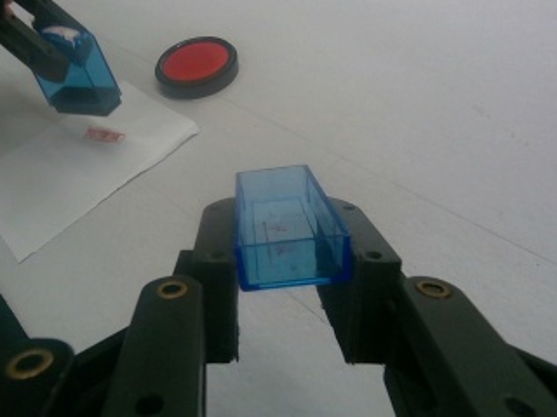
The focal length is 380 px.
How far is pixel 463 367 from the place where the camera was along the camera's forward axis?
54 mm

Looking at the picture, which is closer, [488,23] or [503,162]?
[503,162]

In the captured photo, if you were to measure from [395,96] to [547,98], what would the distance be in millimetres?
92

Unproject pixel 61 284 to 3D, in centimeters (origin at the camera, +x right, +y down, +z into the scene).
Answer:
(-12.5, 4.4, 20.7)

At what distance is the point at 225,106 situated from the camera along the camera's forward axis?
28.5cm

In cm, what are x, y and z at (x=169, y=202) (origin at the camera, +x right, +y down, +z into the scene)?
(-6.9, -0.4, 23.6)

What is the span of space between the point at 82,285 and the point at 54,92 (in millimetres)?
135

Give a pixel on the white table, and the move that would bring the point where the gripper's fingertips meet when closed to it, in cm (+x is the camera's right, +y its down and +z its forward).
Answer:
(441, 131), offset (10.4, -5.6, 13.7)

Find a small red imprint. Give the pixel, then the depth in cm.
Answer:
[107,134], 28.0 cm

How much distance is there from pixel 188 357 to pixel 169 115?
0.260 metres

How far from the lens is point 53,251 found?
222 millimetres

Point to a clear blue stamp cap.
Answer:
[289, 228]

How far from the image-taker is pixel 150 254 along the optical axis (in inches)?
8.43

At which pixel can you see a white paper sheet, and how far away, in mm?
[67,164], 265 mm

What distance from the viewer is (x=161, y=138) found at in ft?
0.890

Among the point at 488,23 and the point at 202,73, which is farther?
the point at 488,23

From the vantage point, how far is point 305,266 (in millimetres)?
82

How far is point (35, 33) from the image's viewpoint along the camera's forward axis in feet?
0.685

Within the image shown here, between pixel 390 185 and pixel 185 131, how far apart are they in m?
0.147

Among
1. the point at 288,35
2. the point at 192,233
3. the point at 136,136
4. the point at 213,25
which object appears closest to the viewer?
the point at 192,233

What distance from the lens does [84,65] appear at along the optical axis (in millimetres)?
226
